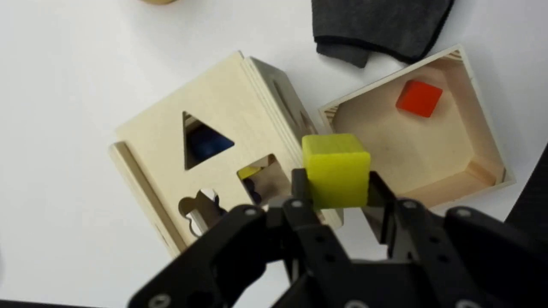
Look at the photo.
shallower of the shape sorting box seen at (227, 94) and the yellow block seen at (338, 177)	The yellow block
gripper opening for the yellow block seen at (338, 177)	3cm
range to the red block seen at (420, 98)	30cm
